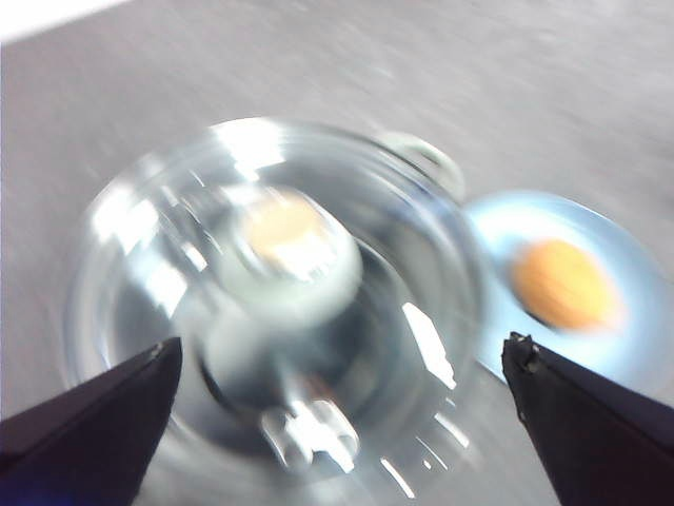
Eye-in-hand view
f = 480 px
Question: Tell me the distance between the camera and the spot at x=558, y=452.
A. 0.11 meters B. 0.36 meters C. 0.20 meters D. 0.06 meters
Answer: A

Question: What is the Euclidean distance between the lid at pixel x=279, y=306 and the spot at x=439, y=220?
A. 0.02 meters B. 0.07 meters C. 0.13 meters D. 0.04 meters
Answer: C

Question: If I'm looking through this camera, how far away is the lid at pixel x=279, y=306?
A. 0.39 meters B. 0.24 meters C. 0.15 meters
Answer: B

